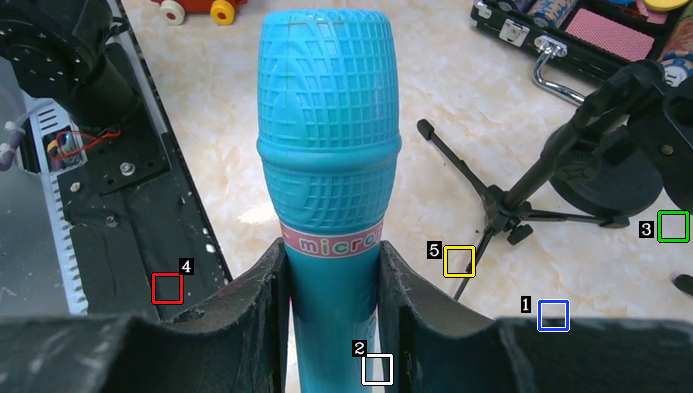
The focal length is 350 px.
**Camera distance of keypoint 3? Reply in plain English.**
The camera's distance to keypoint 3 comes out to 331mm.

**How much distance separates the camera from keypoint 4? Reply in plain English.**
The camera sees keypoint 4 at a depth of 307mm.

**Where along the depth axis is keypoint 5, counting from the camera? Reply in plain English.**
The depth of keypoint 5 is 319mm.

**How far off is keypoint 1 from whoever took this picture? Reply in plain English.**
Keypoint 1 lies at roughly 299mm from the camera.

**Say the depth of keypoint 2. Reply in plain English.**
The distance between the lens and keypoint 2 is 284mm.

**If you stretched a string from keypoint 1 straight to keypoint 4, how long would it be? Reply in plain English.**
The distance of keypoint 1 from keypoint 4 is about 334mm.

